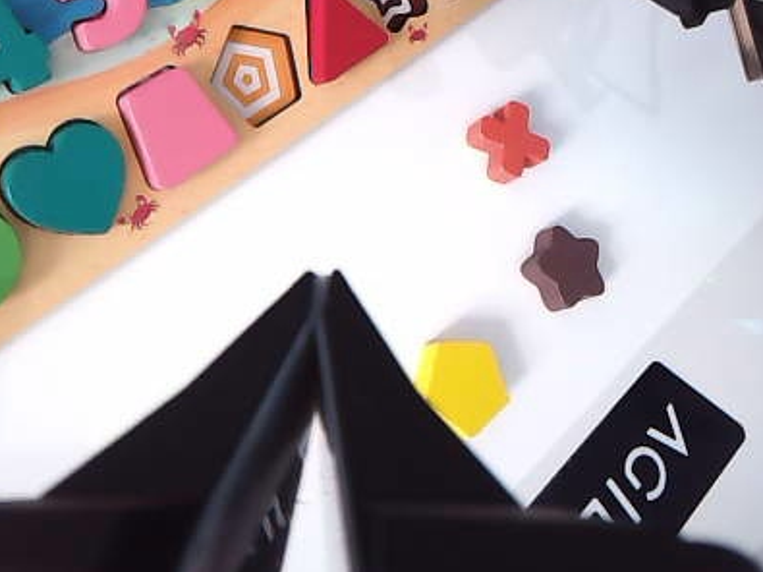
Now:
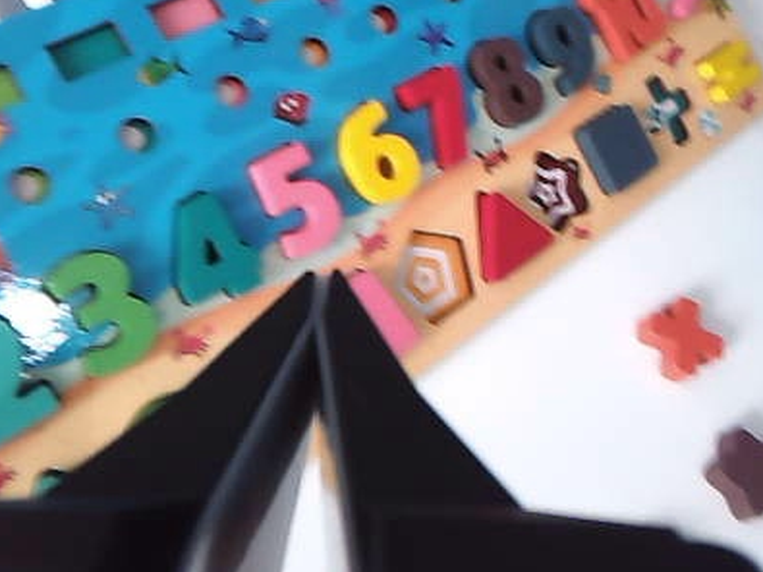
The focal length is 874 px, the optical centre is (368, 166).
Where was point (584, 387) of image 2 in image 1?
[411, 193]
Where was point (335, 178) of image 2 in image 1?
out of view
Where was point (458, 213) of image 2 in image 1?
[285, 8]
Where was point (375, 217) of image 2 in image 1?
[189, 8]
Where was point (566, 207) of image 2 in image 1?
[404, 7]
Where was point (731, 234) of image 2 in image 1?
[567, 42]
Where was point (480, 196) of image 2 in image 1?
out of view
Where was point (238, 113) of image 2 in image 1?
out of view
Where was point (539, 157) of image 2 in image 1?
out of view
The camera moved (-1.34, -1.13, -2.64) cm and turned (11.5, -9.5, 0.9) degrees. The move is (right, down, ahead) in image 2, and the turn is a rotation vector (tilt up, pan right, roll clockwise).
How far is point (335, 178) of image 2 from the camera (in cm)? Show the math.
Match in image 1: out of view, so can't triangulate
Depth by eye ≈ 33.0 cm
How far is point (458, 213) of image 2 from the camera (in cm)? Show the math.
Match in image 1: (285, 8)
Lens distortion: small
Without the rotation = (285, 8) rotated by (-11.5, 9.5, -0.9) degrees = (430, 186)
Shift in x = 430 - 458 = -28 px
Pixels from centre = 430 - 368 = 62 px
Depth = (focal length × move right - pixels from centre × move ahead) / shift = (874 × (-1.34) - 62 × (-2.64)) / (-28) = (-1171.16 - (-163.68)) / (-28) = -1007.48 / (-28) = 36.0 cm
